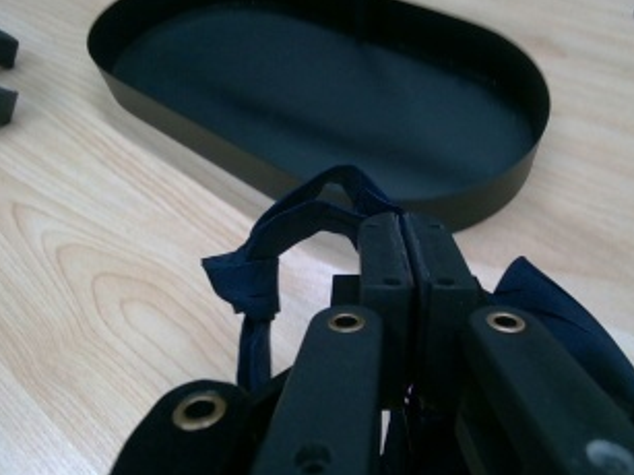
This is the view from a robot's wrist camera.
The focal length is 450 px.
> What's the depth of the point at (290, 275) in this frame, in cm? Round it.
It's 20 centimeters away.
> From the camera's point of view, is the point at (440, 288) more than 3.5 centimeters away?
yes
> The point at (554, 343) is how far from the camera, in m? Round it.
That's 0.06 meters.
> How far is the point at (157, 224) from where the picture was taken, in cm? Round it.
The point at (157, 224) sits about 23 centimeters away.
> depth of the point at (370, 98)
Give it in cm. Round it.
Approximately 27 centimeters.
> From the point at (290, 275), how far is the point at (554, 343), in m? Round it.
Looks like 0.15 meters.
